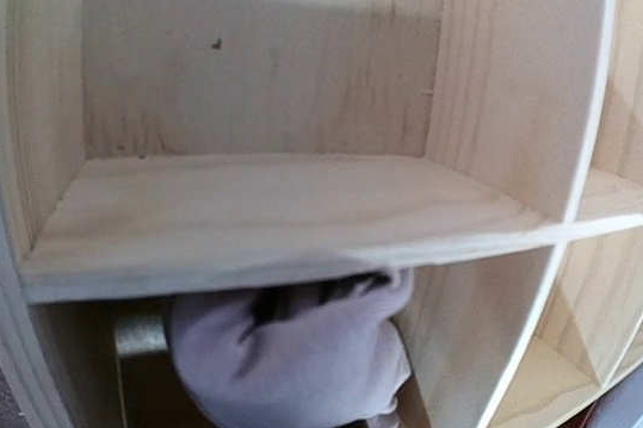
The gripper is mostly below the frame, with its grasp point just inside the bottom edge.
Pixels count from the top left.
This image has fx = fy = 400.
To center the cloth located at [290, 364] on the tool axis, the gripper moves 0.4 centimetres to the left and 4.0 centimetres up.
